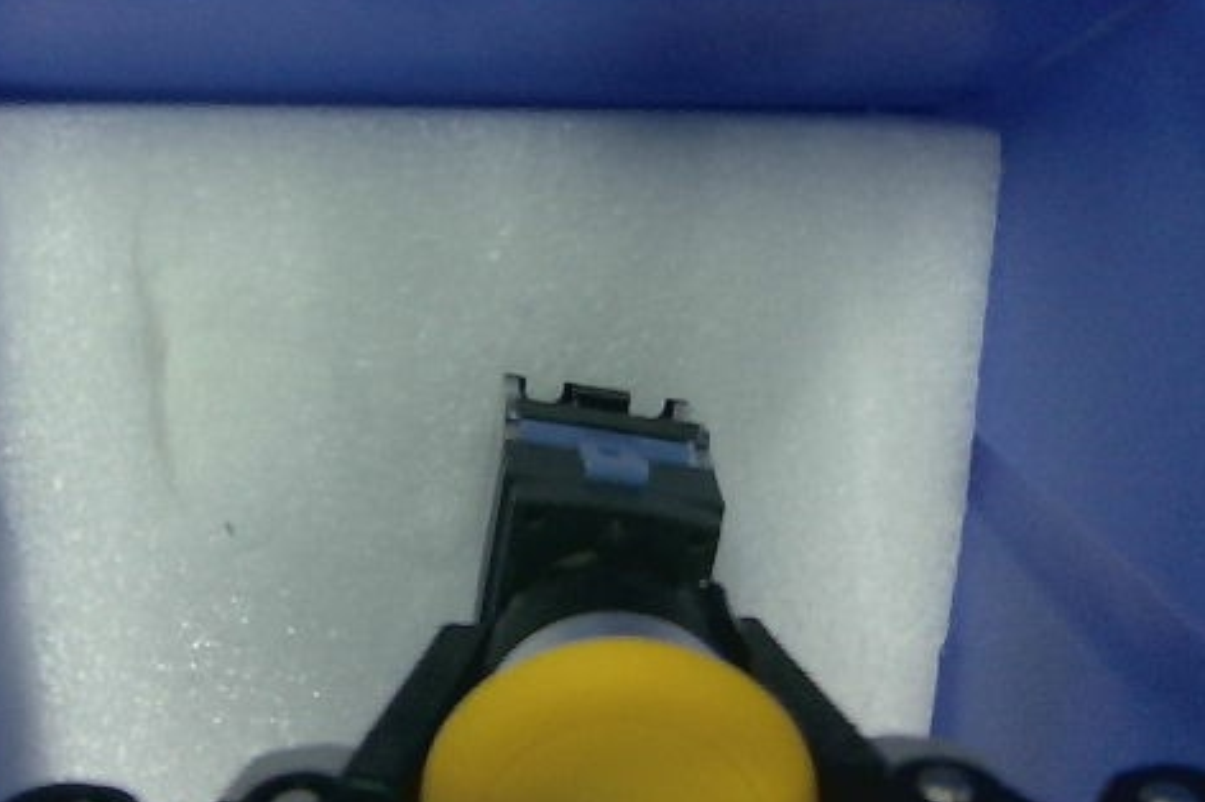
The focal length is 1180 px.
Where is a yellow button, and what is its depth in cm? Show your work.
Location: (606, 752)
Opposite edges: (430, 753), (808, 753)
Size in the image = 808 - 430 = 378 px
Actual size ≈ 3.8 cm
Depth = focal length * actual size / size in the image = 1180 * 3.8 / 378 = 11.9 cm
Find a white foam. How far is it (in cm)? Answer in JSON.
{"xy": [220, 333], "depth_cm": 18.8}
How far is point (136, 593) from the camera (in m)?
0.196
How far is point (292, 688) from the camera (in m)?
0.200
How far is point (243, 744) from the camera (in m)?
0.203
